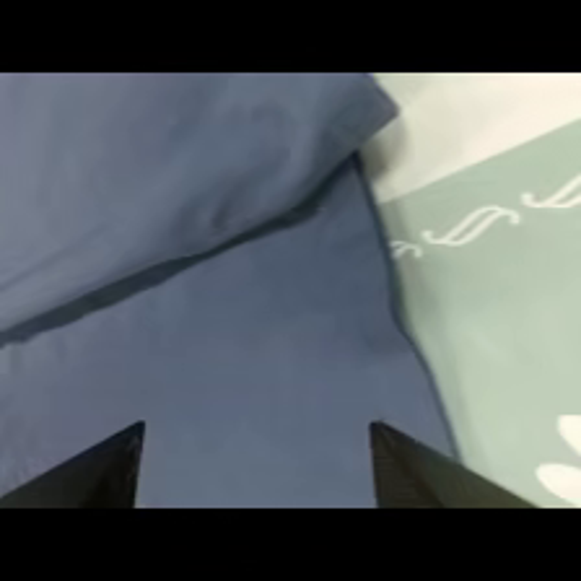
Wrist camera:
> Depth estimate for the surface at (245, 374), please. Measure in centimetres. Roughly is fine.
Approximately 30 centimetres
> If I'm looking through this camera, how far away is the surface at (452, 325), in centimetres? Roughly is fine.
Approximately 23 centimetres
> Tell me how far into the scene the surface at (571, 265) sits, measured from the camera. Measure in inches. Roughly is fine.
Approximately 8 inches
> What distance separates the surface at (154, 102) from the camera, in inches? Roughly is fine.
Approximately 12 inches
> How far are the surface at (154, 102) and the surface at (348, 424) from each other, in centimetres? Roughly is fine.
Approximately 19 centimetres
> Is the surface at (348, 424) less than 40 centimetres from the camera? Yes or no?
Yes
